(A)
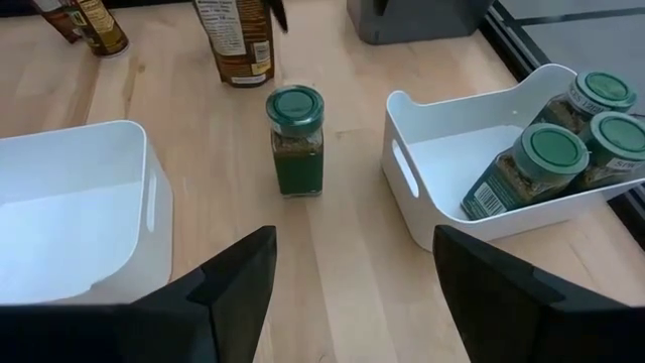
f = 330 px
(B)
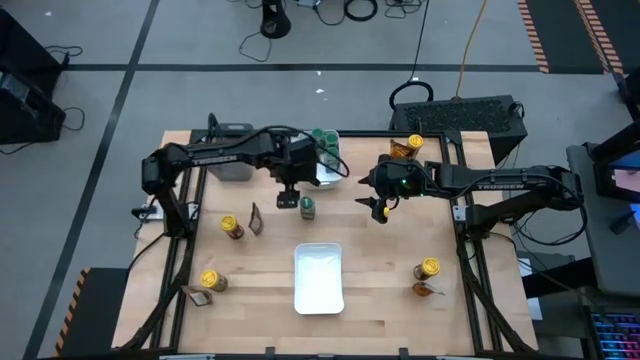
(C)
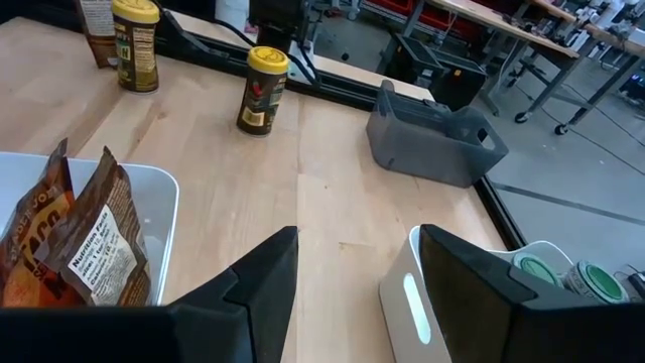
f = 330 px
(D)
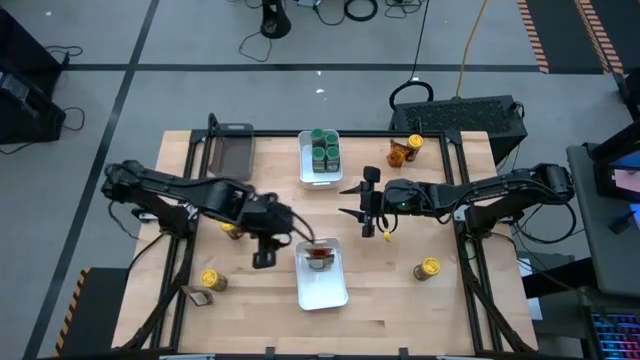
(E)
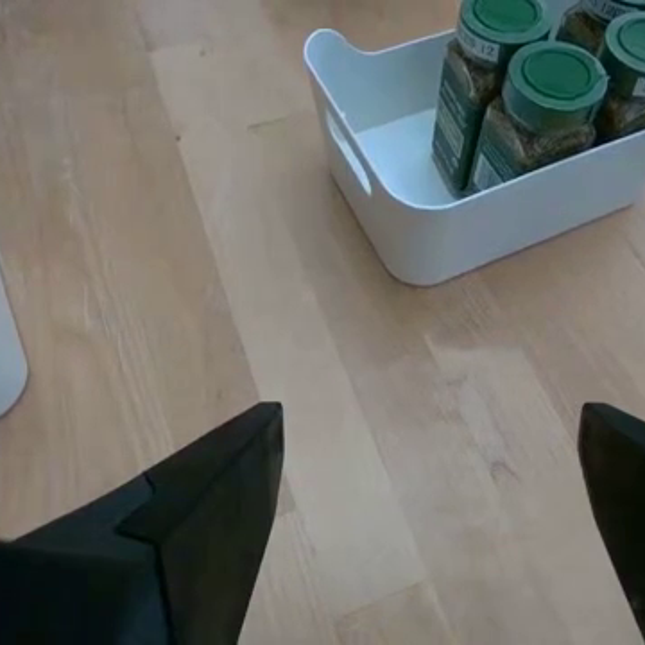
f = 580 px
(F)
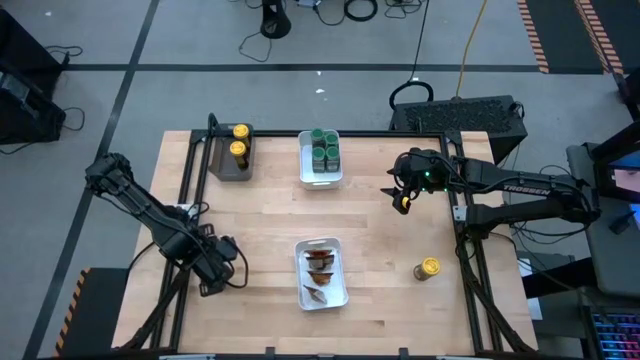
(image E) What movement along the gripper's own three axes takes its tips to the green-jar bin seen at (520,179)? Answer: right 5.4 cm, up 2.4 cm, forward 17.8 cm
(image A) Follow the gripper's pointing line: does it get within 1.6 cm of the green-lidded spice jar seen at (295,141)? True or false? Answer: false
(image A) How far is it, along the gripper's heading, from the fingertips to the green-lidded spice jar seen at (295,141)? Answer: 15.5 cm
